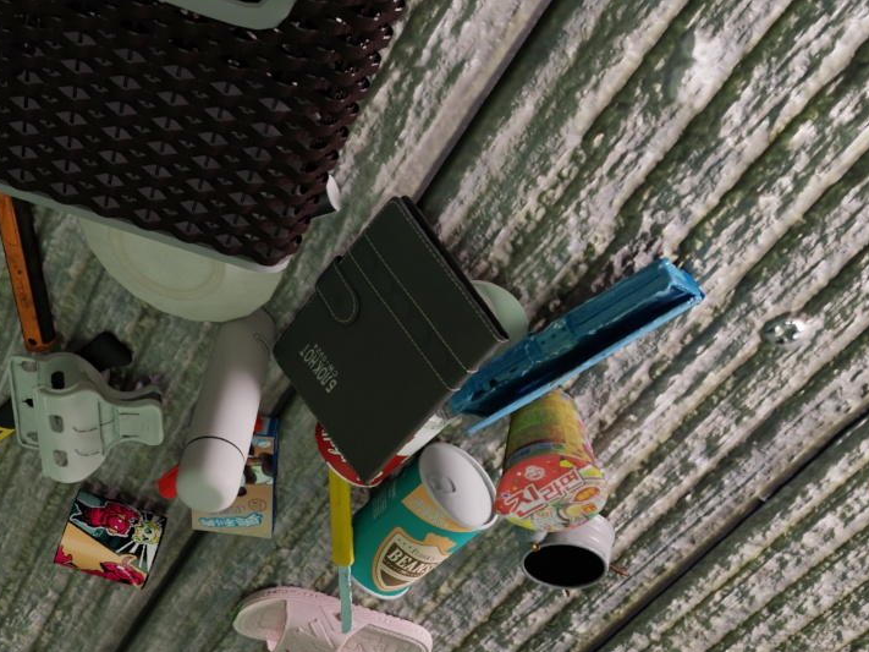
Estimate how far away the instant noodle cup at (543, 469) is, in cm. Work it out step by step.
Opposite edges: (551, 390), (551, 532)
True span parallel to the image plane ≈ 13.4 cm
Span in the image = 532 − 390 = 142 px
Focal length ≈ 1120 px
Depth = focal length × true span ÷ span in the image = 1120 × 13.4 ÷ 142 = 105.7 cm
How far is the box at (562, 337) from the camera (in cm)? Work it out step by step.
Opposite edges: (448, 415), (688, 273)
True span parallel to the image plane ≈ 24.7 cm
Span in the image = √((688 − 448)² + (415 − 273)²) = 279 px
Depth = focal length × true span ÷ span in the image = 1120 × 24.7 ÷ 279 = 99.2 cm
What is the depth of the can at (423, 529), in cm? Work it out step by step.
Opposite edges: (351, 573), (484, 470)
True span parallel to the image plane ≈ 17.2 cm
Span in the image = √((484 − 351)² + (573 − 470)²) = 168 px
Depth = focal length × true span ÷ span in the image = 1120 × 17.2 ÷ 168 = 114.7 cm
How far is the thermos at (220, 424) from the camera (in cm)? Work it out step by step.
Opposite edges: (247, 315), (201, 513)
True span parallel to the image plane ≈ 17.4 cm
Span in the image = √((247 − 201)² + (513 − 315)²) = 203 px
Depth = focal length × true span ÷ span in the image = 1120 × 17.4 ÷ 203 = 96.0 cm
